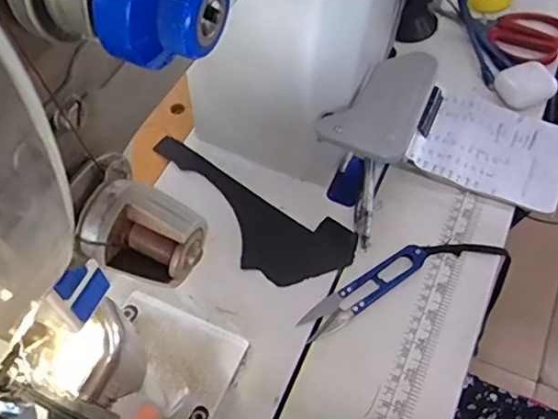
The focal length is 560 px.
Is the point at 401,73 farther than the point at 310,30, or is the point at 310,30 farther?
the point at 401,73

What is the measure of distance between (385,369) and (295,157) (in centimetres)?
20.0

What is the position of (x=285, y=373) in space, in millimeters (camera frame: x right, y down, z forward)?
(5, 126, 425)

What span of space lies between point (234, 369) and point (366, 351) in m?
0.102

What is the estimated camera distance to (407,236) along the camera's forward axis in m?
0.482

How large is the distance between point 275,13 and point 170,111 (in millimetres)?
225

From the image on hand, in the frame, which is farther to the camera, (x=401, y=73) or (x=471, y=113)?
(x=471, y=113)

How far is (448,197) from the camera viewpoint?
1.656ft

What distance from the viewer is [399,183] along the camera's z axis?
1.682 feet

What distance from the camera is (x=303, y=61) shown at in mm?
387

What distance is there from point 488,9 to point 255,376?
52.1cm

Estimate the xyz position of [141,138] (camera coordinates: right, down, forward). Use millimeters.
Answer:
(-129, -66, 533)

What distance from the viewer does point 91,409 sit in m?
0.236

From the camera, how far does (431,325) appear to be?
17.14 inches

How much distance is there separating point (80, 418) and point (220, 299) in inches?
8.91

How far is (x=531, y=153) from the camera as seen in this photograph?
519mm

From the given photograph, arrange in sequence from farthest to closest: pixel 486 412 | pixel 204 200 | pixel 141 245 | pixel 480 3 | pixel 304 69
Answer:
1. pixel 480 3
2. pixel 486 412
3. pixel 204 200
4. pixel 304 69
5. pixel 141 245

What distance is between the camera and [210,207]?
1.624 ft

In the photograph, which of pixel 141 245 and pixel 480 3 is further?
pixel 480 3

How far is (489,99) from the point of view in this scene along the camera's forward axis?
56.2cm

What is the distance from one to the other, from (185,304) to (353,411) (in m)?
0.155

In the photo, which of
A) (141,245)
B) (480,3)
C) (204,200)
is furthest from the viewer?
(480,3)

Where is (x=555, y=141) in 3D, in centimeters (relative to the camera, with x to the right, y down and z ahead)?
(26.7, -6.6, 52.3)
